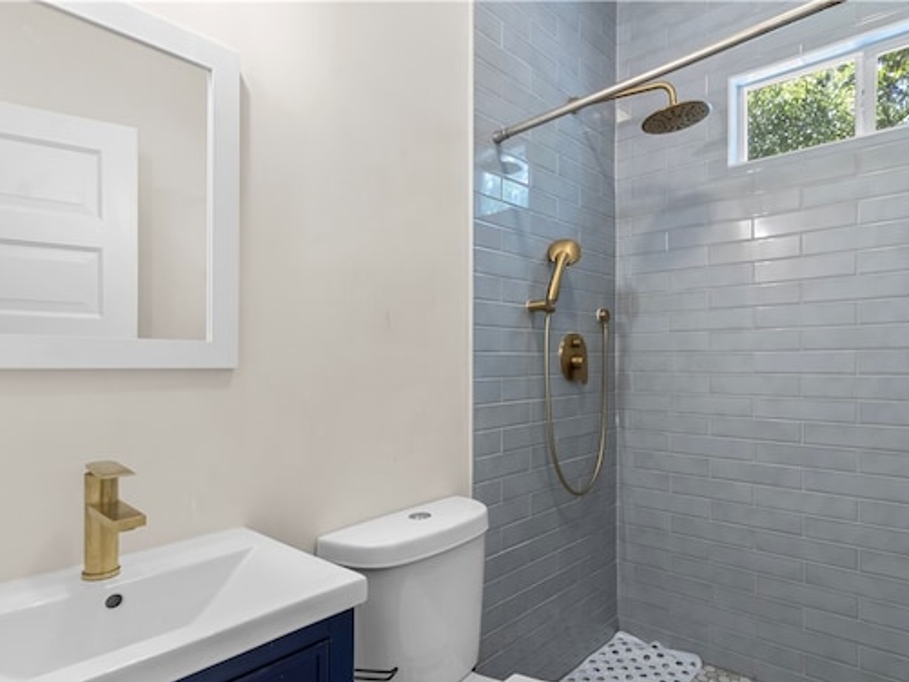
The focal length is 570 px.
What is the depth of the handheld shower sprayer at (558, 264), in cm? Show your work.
Edges: (570, 238), (541, 311)
Real span ≈ 25.5 cm
Span in the image = √((570 − 541)² + (311 − 238)²) = 79 px
Depth = focal length × real span ÷ span in the image = 570 × 25.5 ÷ 79 = 184.0 cm
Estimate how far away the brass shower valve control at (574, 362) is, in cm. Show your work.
Edges: (574, 332), (574, 383)
Real span ≈ 18.0 cm
Span in the image = 383 − 332 = 51 px
Depth = focal length × real span ÷ span in the image = 570 × 18.0 ÷ 51 = 201.2 cm
